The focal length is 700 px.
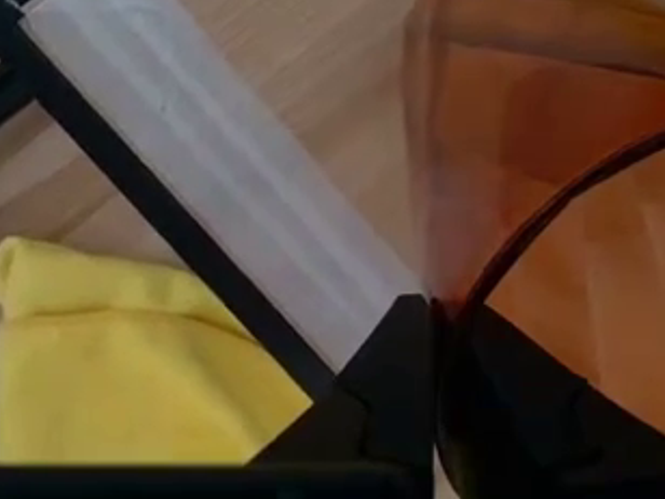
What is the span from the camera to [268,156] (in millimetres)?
247

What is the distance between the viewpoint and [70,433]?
14.24 inches

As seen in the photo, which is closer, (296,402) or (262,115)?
(262,115)

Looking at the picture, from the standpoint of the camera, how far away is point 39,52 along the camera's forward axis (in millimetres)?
225

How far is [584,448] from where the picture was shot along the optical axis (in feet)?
0.201

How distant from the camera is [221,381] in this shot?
37.2 cm

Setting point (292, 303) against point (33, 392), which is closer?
point (292, 303)

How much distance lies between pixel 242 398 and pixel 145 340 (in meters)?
0.059

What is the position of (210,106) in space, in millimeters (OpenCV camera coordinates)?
(-42, -49, 244)

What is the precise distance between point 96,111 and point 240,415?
194 millimetres

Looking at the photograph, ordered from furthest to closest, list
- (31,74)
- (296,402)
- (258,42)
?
(296,402) > (258,42) > (31,74)

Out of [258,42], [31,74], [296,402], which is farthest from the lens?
[296,402]

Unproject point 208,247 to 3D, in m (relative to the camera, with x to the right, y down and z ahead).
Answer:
(-0.042, -0.001, 0.241)

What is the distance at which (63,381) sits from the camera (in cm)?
36.4

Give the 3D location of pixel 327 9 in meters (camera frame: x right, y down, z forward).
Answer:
(-0.002, -0.084, 0.242)

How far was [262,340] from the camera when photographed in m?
0.237

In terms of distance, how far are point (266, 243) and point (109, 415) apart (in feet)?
0.561

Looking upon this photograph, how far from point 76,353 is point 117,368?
0.071ft

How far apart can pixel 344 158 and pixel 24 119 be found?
21.9 centimetres

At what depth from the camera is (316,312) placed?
25.3 cm

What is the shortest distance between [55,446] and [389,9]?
0.266 metres

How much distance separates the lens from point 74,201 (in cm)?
38.8

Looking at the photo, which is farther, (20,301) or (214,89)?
(20,301)
